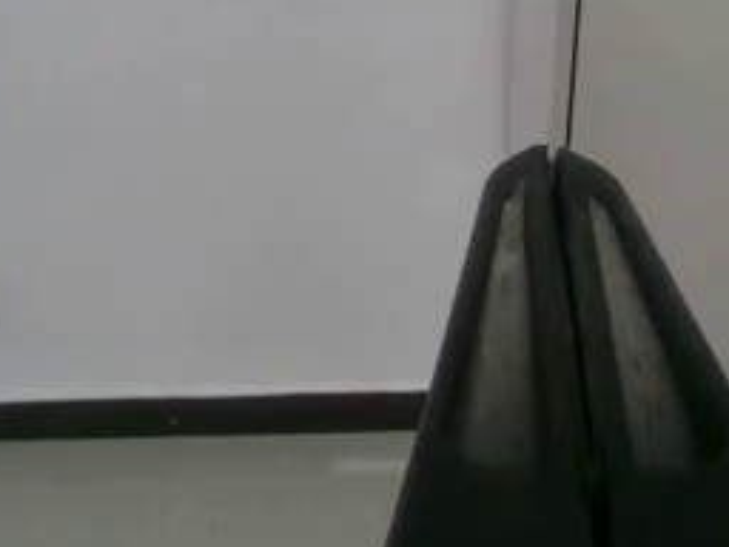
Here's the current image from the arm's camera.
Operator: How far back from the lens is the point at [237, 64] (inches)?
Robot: 26.7 in
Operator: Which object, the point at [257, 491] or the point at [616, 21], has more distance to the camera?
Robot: the point at [257, 491]
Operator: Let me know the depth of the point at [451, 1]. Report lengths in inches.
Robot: 25.0 in
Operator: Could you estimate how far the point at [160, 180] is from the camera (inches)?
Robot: 29.7 in
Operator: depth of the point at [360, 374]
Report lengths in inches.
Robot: 36.0 in
